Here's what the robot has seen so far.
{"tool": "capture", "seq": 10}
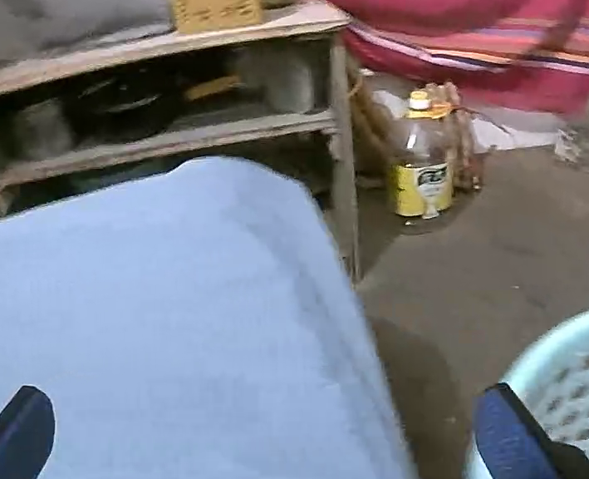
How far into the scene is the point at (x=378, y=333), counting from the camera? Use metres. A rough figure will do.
1.00 meters
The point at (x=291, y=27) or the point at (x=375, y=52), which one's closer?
the point at (x=291, y=27)
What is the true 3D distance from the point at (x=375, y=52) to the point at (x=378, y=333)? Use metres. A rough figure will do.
0.72 meters
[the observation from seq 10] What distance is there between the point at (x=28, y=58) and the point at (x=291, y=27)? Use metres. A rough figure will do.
0.58 meters
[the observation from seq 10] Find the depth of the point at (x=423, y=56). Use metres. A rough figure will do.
1.27 meters
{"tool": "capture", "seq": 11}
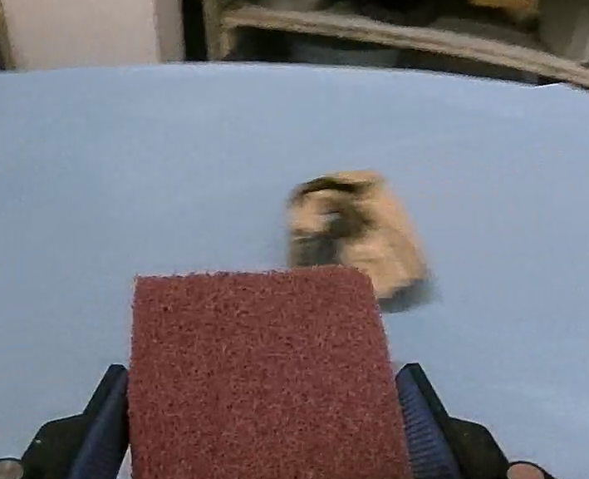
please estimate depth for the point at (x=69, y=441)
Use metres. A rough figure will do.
0.08 meters
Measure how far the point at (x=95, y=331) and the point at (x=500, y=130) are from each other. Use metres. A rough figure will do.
0.27 meters
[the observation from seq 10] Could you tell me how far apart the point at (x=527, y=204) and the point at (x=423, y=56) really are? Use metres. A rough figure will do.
0.49 meters
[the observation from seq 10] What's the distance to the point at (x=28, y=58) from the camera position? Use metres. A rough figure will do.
0.95 meters
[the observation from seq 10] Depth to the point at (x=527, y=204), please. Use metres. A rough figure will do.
1.32 meters
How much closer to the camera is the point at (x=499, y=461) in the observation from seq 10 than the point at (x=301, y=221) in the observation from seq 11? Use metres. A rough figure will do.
0.11 meters
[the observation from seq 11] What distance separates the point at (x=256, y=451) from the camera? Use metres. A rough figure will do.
0.10 meters
